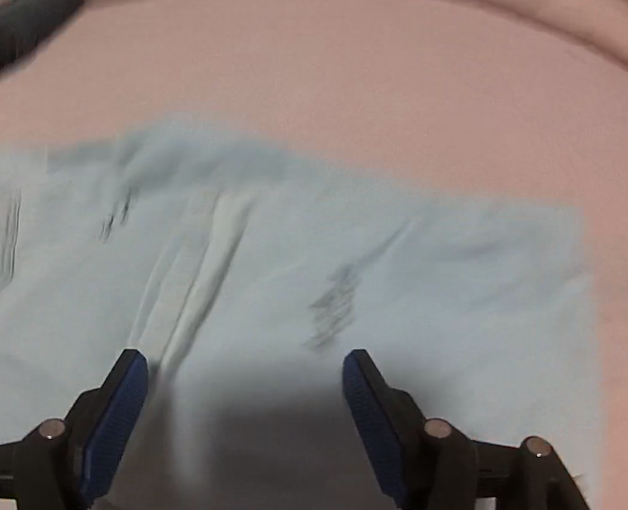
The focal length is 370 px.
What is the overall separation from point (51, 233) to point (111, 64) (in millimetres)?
244

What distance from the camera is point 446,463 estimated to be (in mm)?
67

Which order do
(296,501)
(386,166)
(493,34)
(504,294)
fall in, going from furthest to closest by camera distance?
(493,34) > (386,166) > (504,294) > (296,501)

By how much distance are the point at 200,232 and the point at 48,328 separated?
0.09m

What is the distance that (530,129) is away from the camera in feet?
0.78

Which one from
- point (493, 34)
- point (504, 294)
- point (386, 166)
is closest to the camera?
point (504, 294)

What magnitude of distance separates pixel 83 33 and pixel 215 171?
41.7 centimetres

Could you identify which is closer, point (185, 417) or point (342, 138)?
point (185, 417)

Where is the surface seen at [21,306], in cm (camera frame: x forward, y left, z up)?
(13.7, 14.1, -2.5)

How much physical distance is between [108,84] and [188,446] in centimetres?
32.0

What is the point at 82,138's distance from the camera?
0.24m

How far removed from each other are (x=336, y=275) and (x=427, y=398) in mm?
63

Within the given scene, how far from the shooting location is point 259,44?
11.67 inches

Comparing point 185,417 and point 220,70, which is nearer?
point 185,417

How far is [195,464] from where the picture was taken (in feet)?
0.37

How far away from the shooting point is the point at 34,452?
0.05 meters

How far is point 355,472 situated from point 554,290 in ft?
0.42

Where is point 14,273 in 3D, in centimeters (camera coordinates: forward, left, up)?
(14.5, 15.4, -0.9)

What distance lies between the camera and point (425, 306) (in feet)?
0.49

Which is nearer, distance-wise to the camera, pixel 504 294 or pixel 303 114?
pixel 504 294

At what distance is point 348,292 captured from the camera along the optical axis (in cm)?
15.1

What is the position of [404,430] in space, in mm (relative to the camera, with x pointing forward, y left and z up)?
(79, -23, -41)

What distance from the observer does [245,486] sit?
0.364 feet
